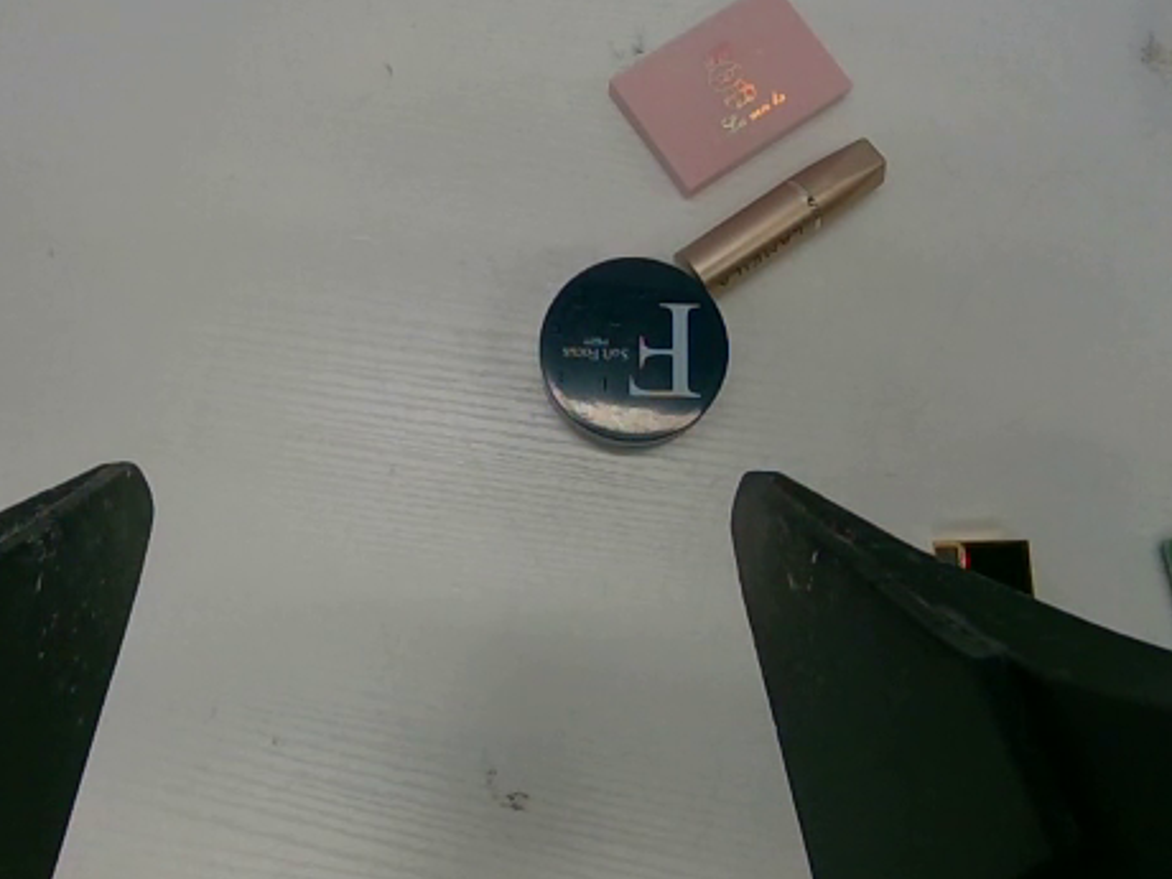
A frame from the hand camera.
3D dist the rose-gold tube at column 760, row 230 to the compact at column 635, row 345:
6.2 centimeters.
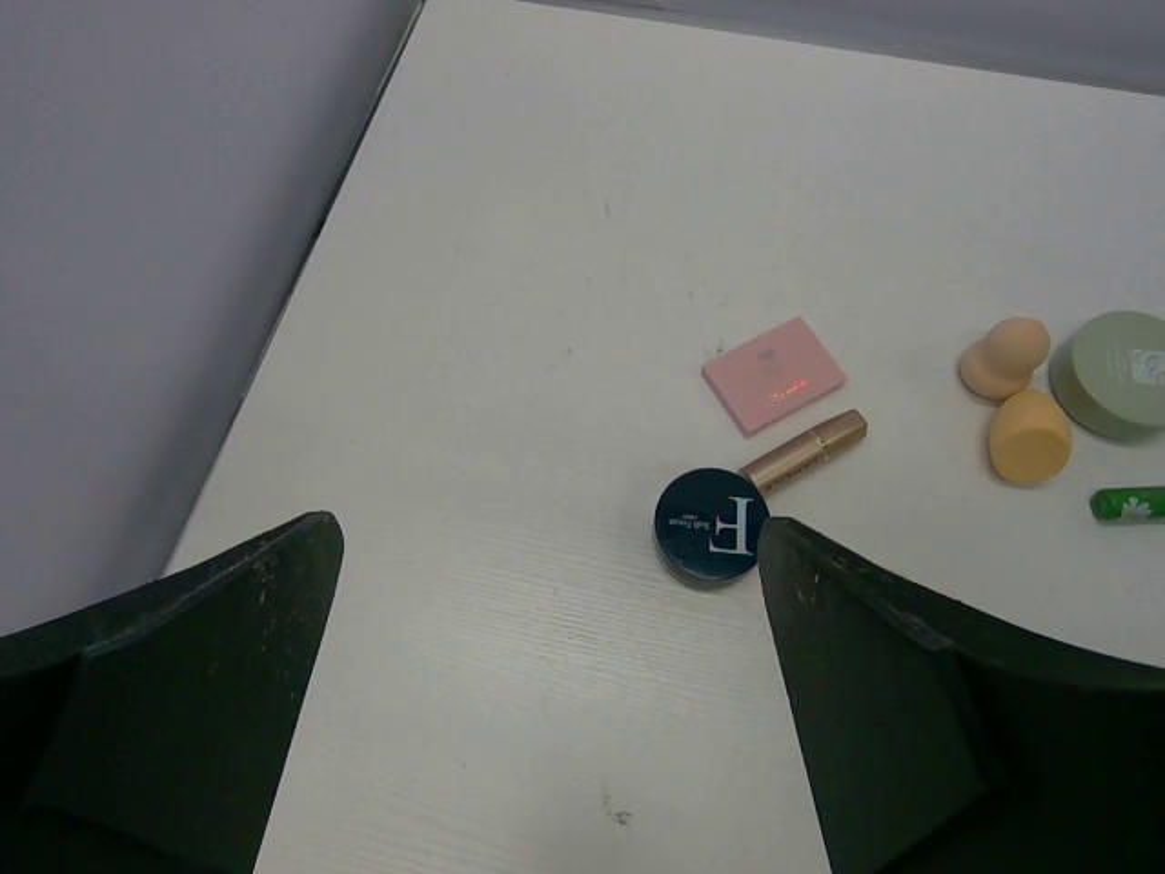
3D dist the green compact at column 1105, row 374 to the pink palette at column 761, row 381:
19.4 centimeters.
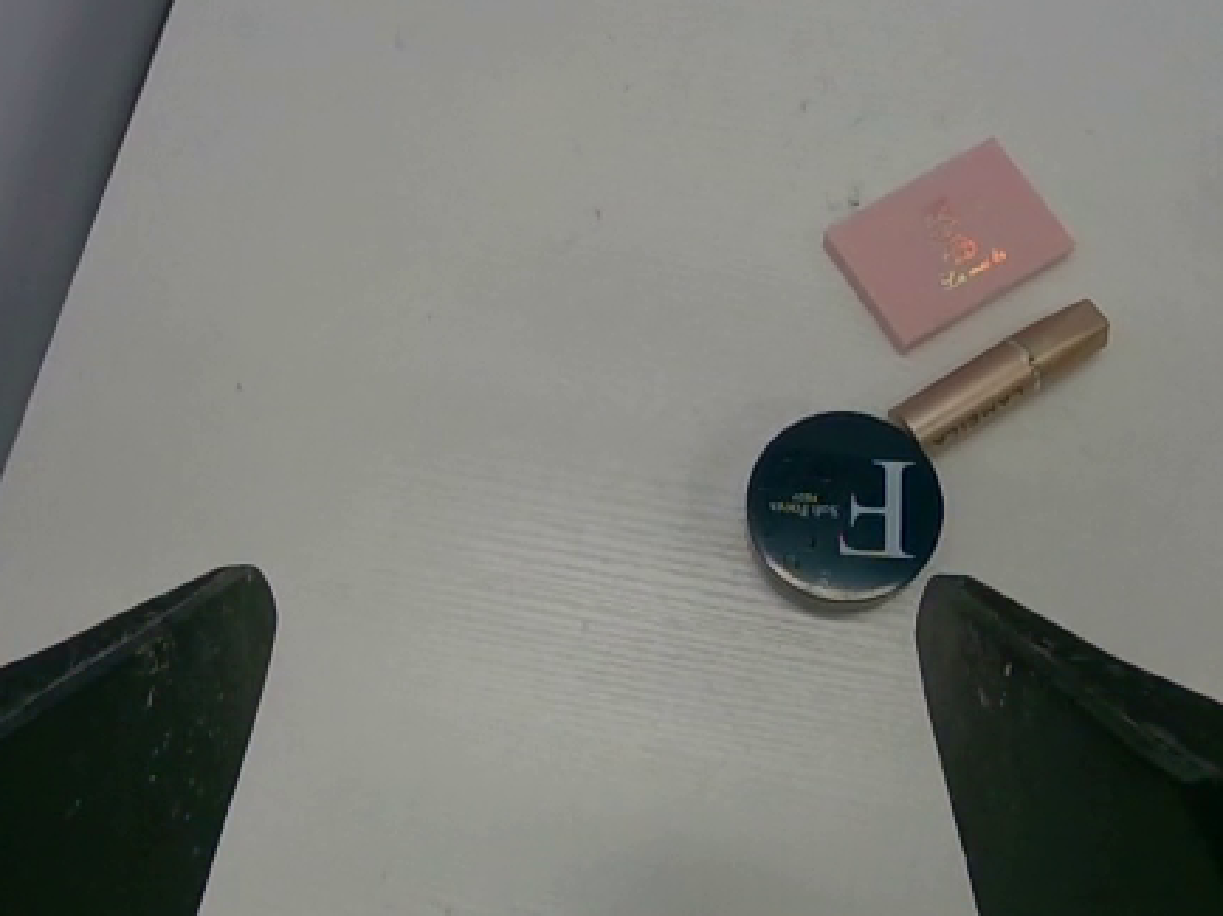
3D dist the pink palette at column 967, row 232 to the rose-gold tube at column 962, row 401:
6.8 centimeters.
